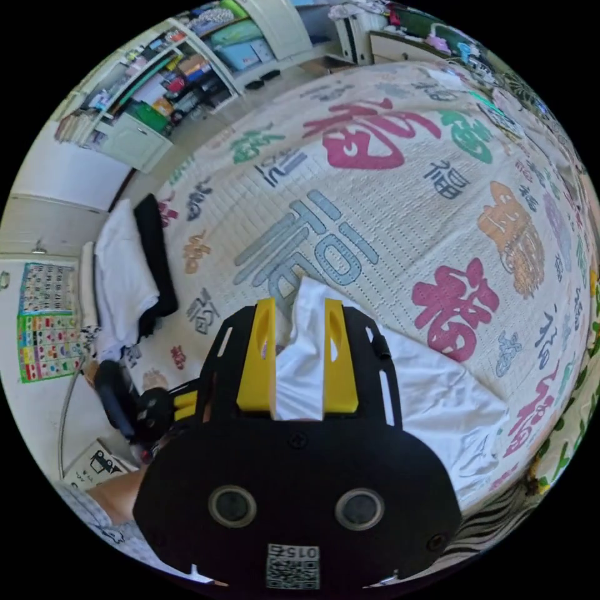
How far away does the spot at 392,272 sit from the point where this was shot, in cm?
It's about 19.1 cm away.
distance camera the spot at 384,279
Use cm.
The spot at 384,279 sits about 19.5 cm away.
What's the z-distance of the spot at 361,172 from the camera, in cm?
Its depth is about 19.6 cm.
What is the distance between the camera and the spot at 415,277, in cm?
Roughly 18.4 cm from the viewpoint.
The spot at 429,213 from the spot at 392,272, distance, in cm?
About 10.2 cm.
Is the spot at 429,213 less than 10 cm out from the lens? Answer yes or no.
no
